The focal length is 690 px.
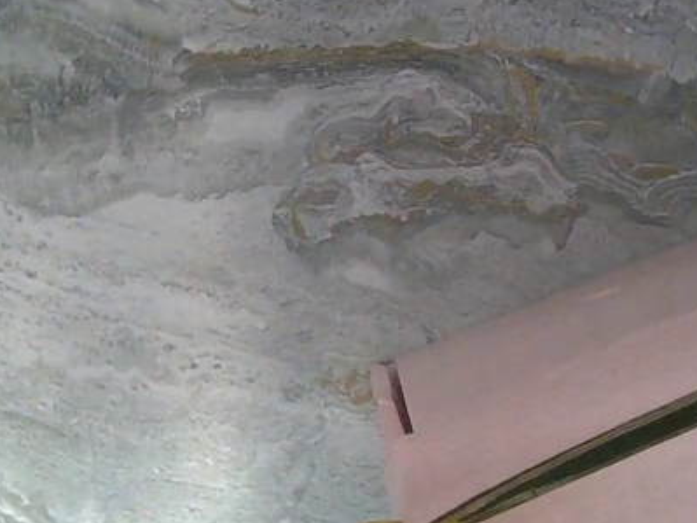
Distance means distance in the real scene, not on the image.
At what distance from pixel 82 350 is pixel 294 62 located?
0.123 meters

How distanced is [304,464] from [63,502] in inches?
3.39

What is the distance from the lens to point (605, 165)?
236 millimetres

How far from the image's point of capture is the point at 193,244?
0.786 feet

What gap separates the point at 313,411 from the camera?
0.789 ft

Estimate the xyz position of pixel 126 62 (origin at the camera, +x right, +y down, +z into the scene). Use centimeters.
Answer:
(-7.4, -6.6, 23.8)

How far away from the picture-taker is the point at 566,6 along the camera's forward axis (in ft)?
0.769

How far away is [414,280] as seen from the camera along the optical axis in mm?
238

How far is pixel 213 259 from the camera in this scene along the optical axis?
0.239 meters

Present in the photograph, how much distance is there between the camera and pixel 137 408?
0.792 feet

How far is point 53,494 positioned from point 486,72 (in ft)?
0.691

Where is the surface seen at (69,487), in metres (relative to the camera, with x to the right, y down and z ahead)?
(-0.098, 0.079, 0.243)

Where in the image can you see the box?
[647,387]

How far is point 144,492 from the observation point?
0.795 feet

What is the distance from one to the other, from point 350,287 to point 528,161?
2.98 inches
